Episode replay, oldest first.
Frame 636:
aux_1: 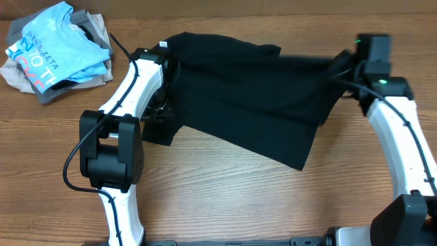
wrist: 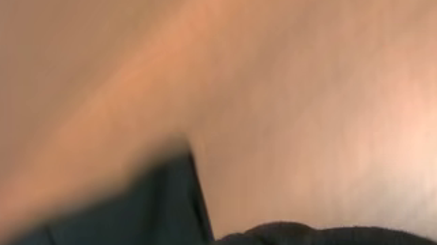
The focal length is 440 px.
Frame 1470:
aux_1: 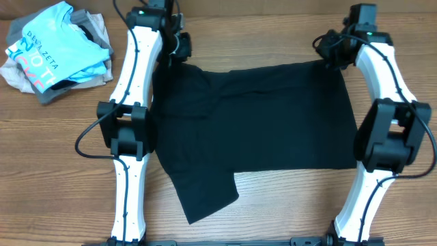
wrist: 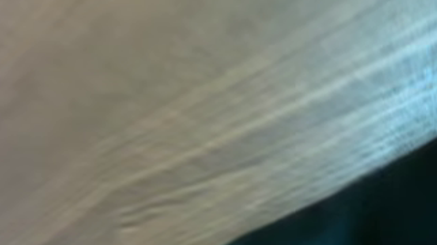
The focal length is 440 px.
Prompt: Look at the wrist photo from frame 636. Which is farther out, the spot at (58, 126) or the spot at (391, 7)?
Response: the spot at (58, 126)

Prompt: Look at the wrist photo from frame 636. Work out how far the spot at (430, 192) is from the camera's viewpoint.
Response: 260mm

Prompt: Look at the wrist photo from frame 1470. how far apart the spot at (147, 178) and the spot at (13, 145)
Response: 105mm

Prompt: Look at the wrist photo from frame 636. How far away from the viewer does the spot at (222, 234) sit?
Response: 338mm

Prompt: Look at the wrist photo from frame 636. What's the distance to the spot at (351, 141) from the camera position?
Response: 296mm

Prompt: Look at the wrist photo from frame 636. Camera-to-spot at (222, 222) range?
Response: 340mm

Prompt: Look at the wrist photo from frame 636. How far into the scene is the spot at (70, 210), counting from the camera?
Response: 432mm

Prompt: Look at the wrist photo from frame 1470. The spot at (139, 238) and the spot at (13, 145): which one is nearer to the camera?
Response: the spot at (139, 238)

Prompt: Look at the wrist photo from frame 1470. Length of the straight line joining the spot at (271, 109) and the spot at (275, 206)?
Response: 41mm

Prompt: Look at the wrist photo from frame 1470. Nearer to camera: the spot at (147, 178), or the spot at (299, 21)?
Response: the spot at (299, 21)

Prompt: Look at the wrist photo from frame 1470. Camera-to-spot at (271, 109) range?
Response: 185mm

